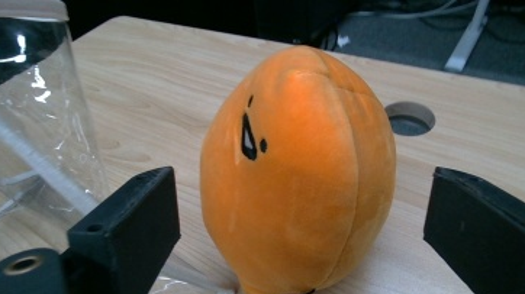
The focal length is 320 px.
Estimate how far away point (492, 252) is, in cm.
7.4
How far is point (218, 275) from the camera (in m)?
0.227
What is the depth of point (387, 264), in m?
0.216
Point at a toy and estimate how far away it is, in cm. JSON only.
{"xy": [299, 174], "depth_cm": 12.7}
